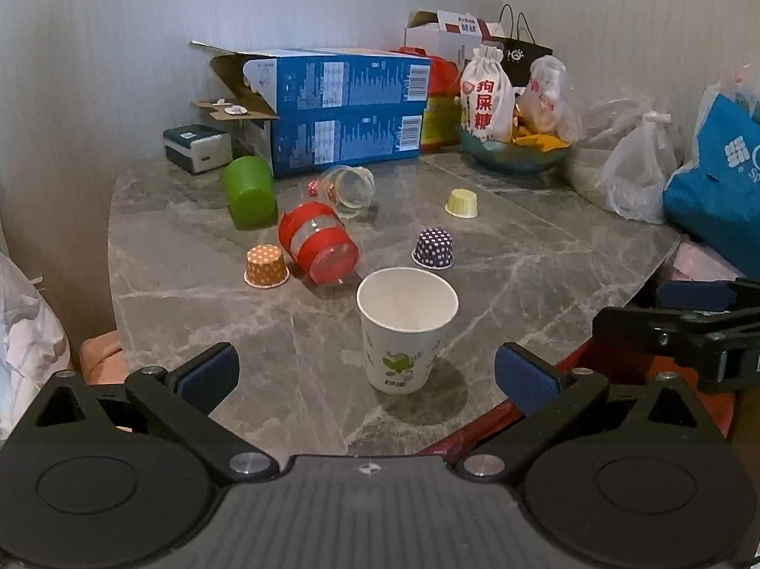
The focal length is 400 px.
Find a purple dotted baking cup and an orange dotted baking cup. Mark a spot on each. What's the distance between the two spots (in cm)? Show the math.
Purple dotted baking cup: at (434, 249), depth ≈ 43.5 cm
Orange dotted baking cup: at (266, 268), depth ≈ 39.2 cm
Difference across the image ≈ 17.6 cm
Depth difference = 43.5 − 39.2 = 4.3 cm
Straight-line distance = √(difference across the image² + depth difference²) = √(17.6² + 4.3²) = 18.1 cm
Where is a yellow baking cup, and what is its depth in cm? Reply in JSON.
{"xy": [463, 203], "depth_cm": 54.9}
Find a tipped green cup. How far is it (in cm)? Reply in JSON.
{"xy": [249, 192], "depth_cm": 48.1}
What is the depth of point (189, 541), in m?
0.04
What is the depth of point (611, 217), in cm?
59.6
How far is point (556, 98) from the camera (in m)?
0.62
